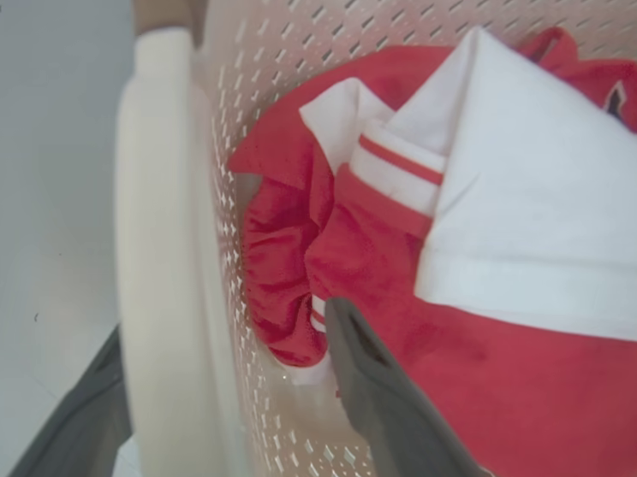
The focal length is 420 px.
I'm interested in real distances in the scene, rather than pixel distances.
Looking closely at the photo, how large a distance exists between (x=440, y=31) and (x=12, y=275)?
20.9cm

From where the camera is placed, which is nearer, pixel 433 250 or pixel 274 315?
pixel 433 250

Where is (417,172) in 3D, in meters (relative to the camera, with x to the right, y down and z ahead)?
(0.028, -0.020, 0.130)

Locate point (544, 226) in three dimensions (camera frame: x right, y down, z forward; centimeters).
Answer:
(6.1, -0.3, 12.5)

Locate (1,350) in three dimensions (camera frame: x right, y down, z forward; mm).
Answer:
(-148, 53, 171)

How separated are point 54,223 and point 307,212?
11.7 centimetres

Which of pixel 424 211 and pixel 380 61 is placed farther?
pixel 380 61

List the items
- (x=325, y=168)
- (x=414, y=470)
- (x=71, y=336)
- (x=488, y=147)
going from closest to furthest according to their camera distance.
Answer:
(x=414, y=470) < (x=488, y=147) < (x=325, y=168) < (x=71, y=336)

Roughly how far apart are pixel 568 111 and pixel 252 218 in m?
0.11

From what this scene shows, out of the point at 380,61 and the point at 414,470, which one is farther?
the point at 380,61

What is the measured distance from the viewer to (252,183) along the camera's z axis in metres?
0.18

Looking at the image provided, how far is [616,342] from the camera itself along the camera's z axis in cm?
13.7

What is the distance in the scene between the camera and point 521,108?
12.2 centimetres

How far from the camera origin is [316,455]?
0.618ft

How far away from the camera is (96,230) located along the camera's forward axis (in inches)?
7.08

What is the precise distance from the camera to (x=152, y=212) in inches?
2.10

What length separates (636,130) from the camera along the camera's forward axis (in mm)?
176

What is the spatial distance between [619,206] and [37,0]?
0.764 ft

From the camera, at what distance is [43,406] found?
0.578 feet

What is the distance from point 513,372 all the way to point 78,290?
0.579ft

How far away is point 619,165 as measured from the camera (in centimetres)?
12.6

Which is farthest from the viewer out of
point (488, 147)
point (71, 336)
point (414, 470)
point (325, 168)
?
point (71, 336)
